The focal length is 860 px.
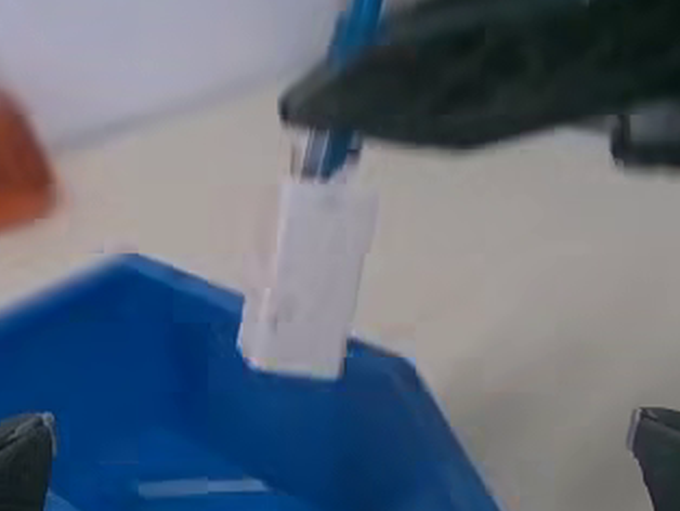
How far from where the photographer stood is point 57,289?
307 mm

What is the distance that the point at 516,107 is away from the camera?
165mm

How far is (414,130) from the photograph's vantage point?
0.542 feet

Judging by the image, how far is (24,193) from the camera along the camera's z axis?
598mm

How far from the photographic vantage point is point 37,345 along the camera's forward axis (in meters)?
0.298

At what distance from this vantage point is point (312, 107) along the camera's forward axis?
161 mm

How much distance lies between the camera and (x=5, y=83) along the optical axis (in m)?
0.677

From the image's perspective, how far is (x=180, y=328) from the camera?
327 mm

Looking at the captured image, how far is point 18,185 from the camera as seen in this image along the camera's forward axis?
0.594 metres
